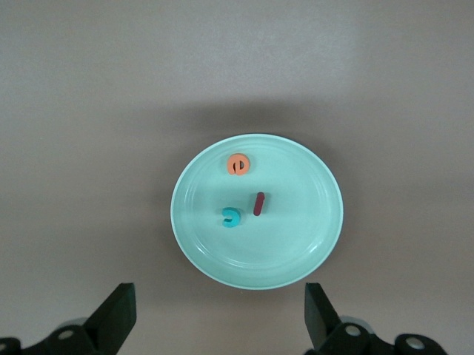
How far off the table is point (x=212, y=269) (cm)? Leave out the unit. 2.1
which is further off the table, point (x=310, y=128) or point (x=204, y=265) point (x=204, y=265)
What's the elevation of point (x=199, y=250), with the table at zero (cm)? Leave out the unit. 1.7
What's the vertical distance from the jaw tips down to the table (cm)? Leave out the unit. 18.8
